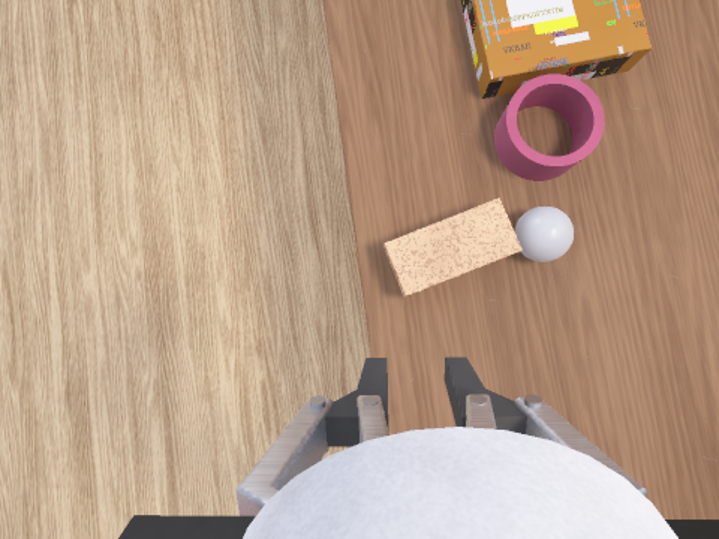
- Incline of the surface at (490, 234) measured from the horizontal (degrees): 0
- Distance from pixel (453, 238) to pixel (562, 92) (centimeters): 19.6
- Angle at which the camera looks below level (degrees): 84
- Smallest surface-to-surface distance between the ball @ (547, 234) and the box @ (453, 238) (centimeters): 0.5
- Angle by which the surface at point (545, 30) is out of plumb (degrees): 90
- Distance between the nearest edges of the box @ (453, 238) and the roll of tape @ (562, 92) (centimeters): 5.0
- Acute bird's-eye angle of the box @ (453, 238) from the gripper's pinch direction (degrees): 21
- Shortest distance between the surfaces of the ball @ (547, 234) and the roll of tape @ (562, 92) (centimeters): 3.7
